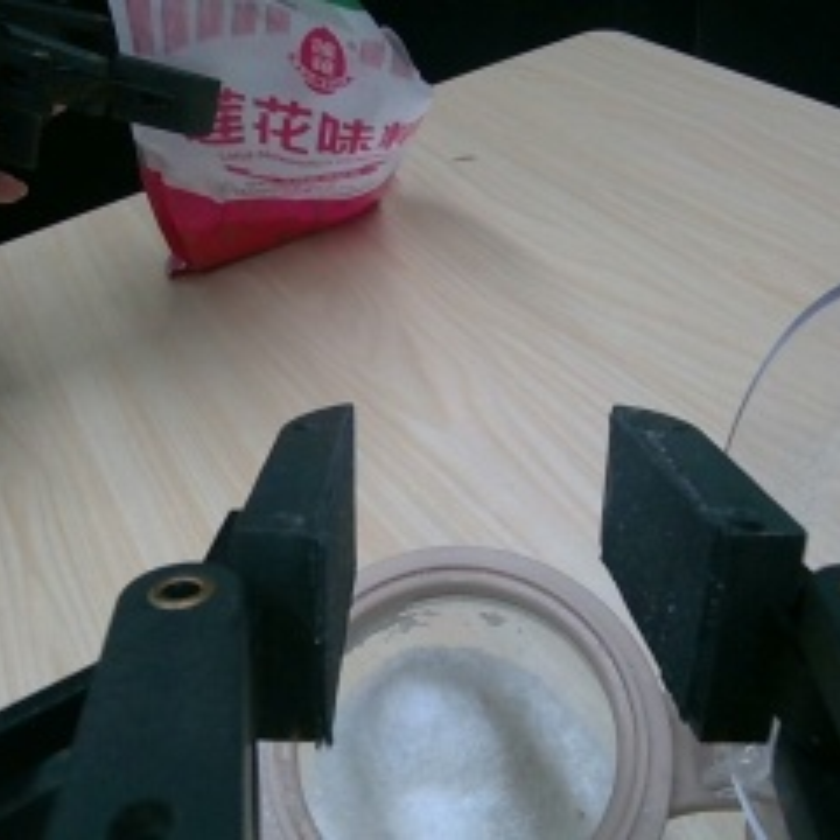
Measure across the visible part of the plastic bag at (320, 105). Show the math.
Physical size ≈ 13.9 cm
Edge pixels: (134, 139), (427, 87)
Apparent size = √((427 − 134)² + (139 − 87)²) = 298 px
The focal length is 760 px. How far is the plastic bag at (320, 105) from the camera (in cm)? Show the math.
Distance = focal length × physical size / apparent size = 760 × 13.9 / 298 = 35.4 cm
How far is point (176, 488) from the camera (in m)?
0.315
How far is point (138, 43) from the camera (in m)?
0.298
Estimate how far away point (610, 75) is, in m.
0.548
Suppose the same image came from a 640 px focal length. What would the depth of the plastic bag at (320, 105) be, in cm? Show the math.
Distance = focal length × physical size / apparent size = 640 × 13.9 / 298 = 29.9 cm
